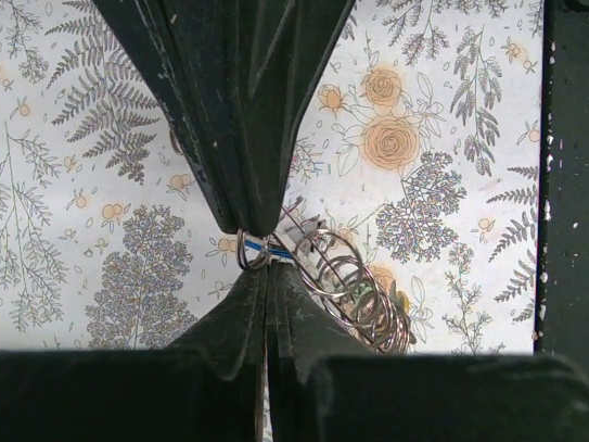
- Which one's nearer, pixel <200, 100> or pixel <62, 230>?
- pixel <200, 100>
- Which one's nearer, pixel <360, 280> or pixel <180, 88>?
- pixel <180, 88>
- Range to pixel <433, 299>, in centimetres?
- 34.8 cm
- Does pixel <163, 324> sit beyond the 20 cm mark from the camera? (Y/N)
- Y
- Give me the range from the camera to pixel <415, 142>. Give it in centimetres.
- 34.7 cm
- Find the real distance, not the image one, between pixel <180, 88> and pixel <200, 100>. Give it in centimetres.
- 0.4 cm
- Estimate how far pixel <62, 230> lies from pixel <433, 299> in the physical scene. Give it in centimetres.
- 29.3 cm
